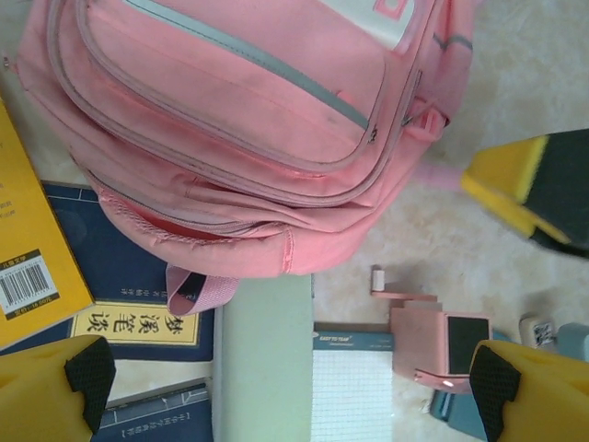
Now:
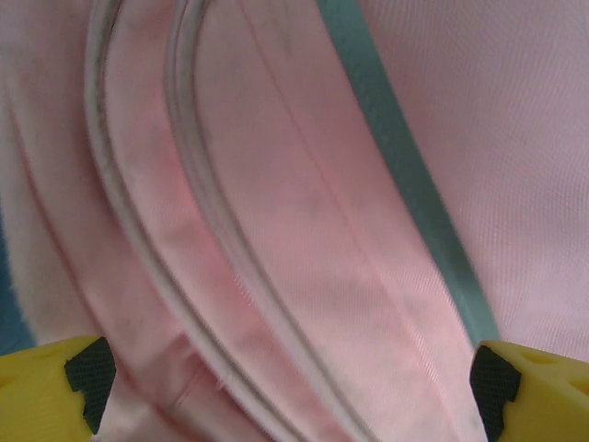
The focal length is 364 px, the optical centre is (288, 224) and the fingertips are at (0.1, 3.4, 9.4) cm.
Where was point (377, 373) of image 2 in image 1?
[262, 121]
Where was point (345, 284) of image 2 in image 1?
[213, 89]
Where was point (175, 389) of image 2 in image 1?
[183, 189]
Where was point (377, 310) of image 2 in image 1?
[235, 91]
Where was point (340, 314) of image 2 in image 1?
[220, 100]
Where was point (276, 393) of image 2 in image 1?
[232, 167]
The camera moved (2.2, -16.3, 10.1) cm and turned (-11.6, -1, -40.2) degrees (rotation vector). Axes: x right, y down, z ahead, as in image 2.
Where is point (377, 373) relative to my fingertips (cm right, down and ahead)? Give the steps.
In image 1: (262, 121)
Lens distortion: small
Corrected for the turn = (262, 121) rotated by (11.6, 1, 40.2) degrees = (371, 52)
Disparity in y = 52 − 373 = -321 px
Pixels from centre = 52 − 224 = -172 px
Depth = (focal length × move down − pixels from centre × move ahead) ÷ disparity = (364 × (-16.3) − (-172) × 10.1) ÷ (-321) = (-5933.2 − (-1737.2)) ÷ (-321) = -4196 ÷ (-321) = 13.1 cm
Right of the camera = (x − centre x) × depth ÷ focal length = (377 − 288) × 13.1 ÷ 364 = 3.2 cm
Down from the camera = (y − centre y) × depth ÷ focal length = (373 − 224) × 13.1 ÷ 364 = 5.4 cm
From the fingertips = (right, down, depth) − fingertips = (3.2, 5.4, 13.1) − (0.1, 3.4, 9.4) = (3.1, 2.0, 3.7) cm
Between the fingers? no
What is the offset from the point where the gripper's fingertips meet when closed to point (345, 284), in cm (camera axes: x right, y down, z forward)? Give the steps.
In image 1: (213, 89)
Lens distortion: small
Corrected for the turn = (213, 89) rotated by (11.6, 1, 40.2) degrees = (354, -14)
Disparity in y = -14 − 284 = -298 px
Pixels from centre = -14 − 224 = -238 px
Depth = (focal length × move down − pixels from centre × move ahead) ÷ disparity = (364 × (-16.3) − (-238) × 10.1) ÷ (-298) = (-5933.2 − (-2403.8)) ÷ (-298) = -3529.4 ÷ (-298) = 11.8 cm
Right of the camera = (x − centre x) × depth ÷ focal length = (345 − 288) × 11.8 ÷ 364 = 1.8 cm
Down from the camera = (y − centre y) × depth ÷ focal length = (284 − 224) × 11.8 ÷ 364 = 1.9 cm
From the fingertips = (right, down, depth) − fingertips = (1.8, 1.9, 11.8) − (0.1, 3.4, 9.4) = (1.7, -1.5, 2.4) cm
Between the fingers? no
